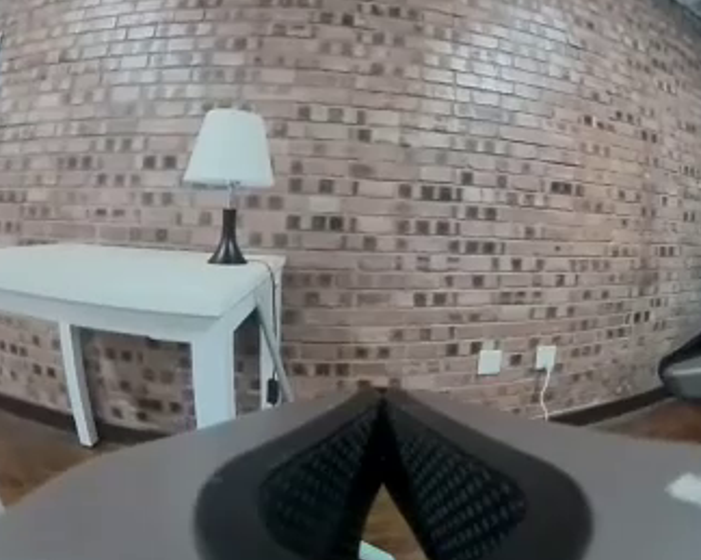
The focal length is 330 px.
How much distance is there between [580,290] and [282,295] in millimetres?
1150

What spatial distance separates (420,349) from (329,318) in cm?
33.3

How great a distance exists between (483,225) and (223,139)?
2.844ft

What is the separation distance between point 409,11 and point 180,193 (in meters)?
1.033

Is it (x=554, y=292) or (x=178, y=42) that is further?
(x=554, y=292)

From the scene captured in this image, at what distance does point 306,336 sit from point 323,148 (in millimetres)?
619

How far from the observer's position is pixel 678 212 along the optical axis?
1.142 m

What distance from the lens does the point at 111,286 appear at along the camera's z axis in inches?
19.10

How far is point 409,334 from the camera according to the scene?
1.112m

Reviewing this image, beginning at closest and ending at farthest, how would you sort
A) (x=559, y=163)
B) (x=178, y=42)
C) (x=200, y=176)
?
(x=200, y=176), (x=178, y=42), (x=559, y=163)

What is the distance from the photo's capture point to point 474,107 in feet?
3.267

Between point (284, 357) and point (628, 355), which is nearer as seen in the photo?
point (284, 357)

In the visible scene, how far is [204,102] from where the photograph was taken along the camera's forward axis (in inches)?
36.70

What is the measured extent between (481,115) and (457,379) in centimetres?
96.7

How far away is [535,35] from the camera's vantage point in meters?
0.957

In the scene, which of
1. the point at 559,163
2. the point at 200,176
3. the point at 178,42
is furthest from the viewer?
the point at 559,163

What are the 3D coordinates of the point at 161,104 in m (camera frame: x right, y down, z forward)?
(-0.653, -0.565, 0.921)

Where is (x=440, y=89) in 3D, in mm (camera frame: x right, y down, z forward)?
(309, -657, 978)

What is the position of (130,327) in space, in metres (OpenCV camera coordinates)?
(-0.324, 0.079, 0.443)

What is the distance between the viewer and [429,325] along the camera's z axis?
1113mm

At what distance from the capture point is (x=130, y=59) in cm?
87.8

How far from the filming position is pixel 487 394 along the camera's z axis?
1179 mm
